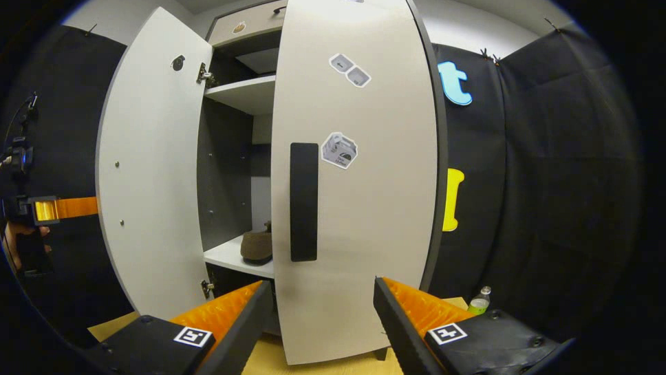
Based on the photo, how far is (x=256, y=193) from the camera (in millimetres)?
714

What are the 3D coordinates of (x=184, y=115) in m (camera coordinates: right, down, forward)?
(-0.325, -0.181, 0.375)

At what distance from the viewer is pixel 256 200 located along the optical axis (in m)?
0.715

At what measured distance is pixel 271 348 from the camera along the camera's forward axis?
426mm

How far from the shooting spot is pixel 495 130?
2.652 feet

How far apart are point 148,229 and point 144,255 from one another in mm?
59

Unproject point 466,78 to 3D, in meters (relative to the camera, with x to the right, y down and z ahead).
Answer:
(0.677, -0.606, 0.814)

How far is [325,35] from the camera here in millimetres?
293

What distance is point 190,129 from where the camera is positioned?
40.3cm

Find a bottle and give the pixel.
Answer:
[479,301]

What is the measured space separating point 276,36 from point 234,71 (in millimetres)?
208

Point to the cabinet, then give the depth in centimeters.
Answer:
(241, 28), 38.4 centimeters

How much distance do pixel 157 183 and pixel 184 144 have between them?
0.121 m

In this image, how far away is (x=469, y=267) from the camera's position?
2.887ft

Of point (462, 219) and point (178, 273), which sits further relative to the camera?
point (462, 219)

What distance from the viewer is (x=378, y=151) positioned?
0.309 metres

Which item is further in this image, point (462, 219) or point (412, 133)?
point (462, 219)

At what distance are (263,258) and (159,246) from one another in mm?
234
